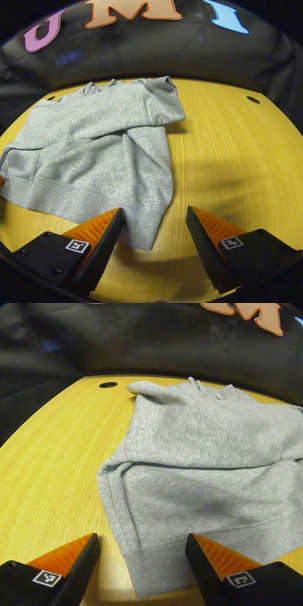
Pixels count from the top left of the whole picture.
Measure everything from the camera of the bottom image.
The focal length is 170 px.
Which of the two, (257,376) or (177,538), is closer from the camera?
(177,538)

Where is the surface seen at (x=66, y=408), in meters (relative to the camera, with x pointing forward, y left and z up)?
(0.333, 0.190, 0.121)

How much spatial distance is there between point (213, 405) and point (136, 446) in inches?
5.18

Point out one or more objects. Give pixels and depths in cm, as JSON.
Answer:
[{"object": "sweatshirt", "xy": [218, 488], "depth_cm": 17.2}, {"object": "table", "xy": [29, 488], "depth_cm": 17.4}]

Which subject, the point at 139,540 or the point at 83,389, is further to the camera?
the point at 83,389

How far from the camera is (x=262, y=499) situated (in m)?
0.155

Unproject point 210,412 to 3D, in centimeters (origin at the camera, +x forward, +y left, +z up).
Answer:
(21.0, -7.9, 6.6)

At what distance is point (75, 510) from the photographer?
157 millimetres

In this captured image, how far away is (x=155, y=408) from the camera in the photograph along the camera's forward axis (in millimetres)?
253

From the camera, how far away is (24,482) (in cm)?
17.9

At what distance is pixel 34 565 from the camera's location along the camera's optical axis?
0.064 meters

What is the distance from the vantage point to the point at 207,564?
8.1 centimetres

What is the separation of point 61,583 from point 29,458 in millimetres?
229

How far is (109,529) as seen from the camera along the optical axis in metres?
0.145

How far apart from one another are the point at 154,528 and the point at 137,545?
2.4 cm

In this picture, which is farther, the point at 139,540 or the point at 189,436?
the point at 189,436

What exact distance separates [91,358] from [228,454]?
516 millimetres

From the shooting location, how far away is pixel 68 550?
94 millimetres
